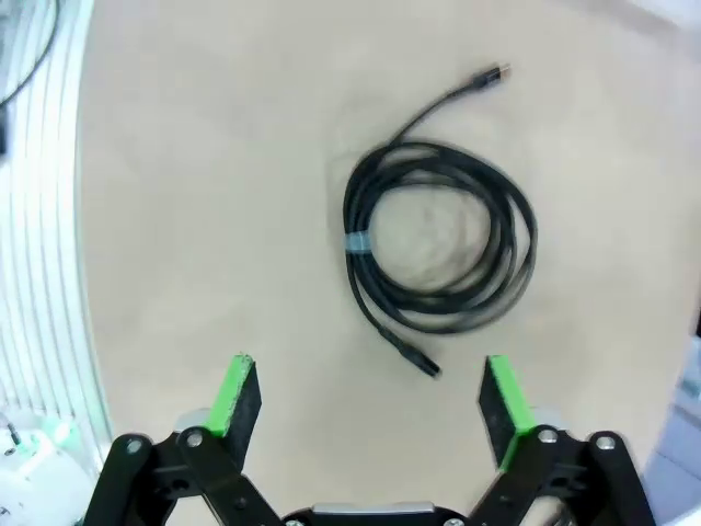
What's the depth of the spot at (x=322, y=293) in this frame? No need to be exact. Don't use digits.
twenty-eight centimetres
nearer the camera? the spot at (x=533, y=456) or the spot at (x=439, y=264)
the spot at (x=533, y=456)
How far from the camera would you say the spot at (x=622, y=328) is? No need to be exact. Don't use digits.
thirty-one centimetres
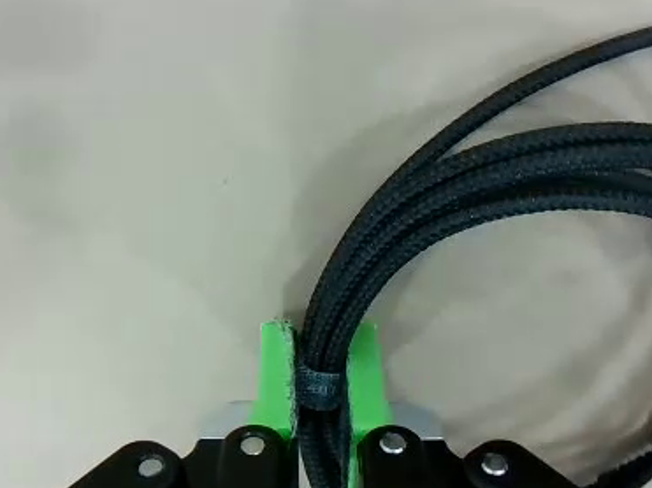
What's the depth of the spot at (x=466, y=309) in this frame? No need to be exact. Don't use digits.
sixteen centimetres
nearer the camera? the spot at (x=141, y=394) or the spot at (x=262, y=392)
the spot at (x=262, y=392)
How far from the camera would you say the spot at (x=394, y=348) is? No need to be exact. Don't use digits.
sixteen centimetres
